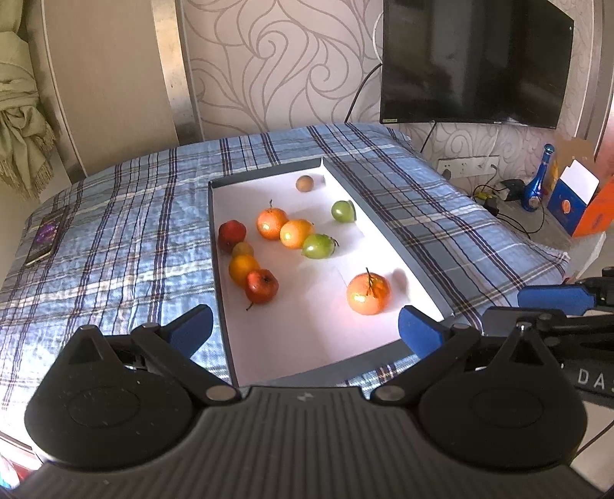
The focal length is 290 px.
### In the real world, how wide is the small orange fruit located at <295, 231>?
Approximately 3.6 cm.

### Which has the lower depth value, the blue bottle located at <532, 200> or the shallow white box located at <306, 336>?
The shallow white box.

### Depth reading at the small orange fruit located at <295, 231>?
Approximately 30.4 cm.

